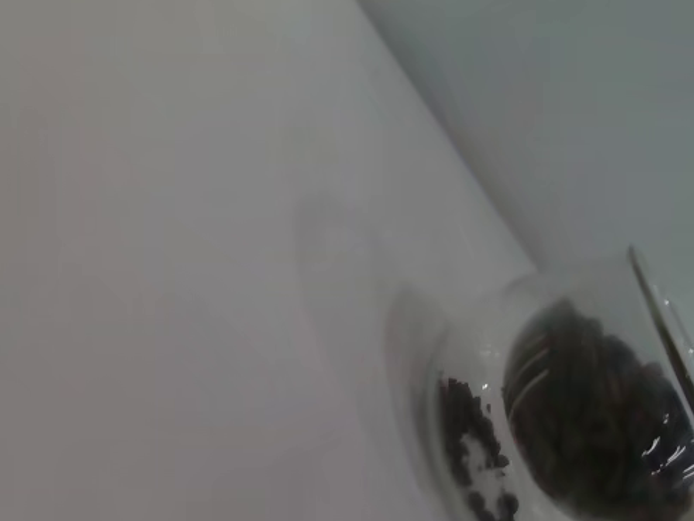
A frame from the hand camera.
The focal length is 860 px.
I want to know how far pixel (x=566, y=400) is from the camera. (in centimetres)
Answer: approximately 23.7 cm
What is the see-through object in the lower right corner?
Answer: A clear container
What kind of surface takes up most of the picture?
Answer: A plain, smooth, pale surface fills most of the picture.
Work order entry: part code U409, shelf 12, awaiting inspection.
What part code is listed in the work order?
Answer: U409
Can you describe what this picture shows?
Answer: A clear container holding small dark pieces sits at the lower right, against a plain pale background with a faint shadow.
